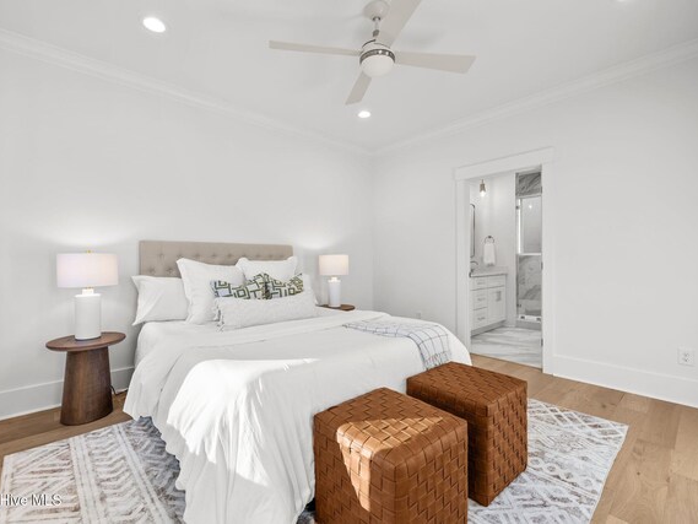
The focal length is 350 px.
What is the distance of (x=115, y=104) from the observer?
9.22 feet

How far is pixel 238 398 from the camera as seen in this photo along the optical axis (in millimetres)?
1360

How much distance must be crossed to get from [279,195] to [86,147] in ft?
5.79

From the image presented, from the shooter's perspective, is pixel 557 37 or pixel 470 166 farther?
pixel 470 166

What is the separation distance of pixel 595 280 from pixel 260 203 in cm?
326

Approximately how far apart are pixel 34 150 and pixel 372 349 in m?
2.77

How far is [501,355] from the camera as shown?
13.2 feet

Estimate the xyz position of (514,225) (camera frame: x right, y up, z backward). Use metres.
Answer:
(2.64, 0.59, -5.64)

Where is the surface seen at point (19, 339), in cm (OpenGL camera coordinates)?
(-233, -54, -241)

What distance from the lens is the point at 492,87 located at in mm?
3183

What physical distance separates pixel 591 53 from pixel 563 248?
1.56 metres

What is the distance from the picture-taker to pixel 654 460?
74.9 inches

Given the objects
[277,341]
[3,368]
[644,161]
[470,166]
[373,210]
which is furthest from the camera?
[373,210]

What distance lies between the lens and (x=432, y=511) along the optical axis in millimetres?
1250

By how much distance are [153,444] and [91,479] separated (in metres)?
0.34

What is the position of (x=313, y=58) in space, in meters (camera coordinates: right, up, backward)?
(-0.28, 1.56, -2.67)

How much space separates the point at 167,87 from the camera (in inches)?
120

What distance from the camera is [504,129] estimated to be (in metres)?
3.62

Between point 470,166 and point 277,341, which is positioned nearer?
point 277,341

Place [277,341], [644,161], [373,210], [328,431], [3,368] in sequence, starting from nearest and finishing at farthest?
1. [328,431]
2. [277,341]
3. [3,368]
4. [644,161]
5. [373,210]

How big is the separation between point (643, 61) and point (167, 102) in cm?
394

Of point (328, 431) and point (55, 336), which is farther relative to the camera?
point (55, 336)

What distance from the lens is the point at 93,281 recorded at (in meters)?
2.31
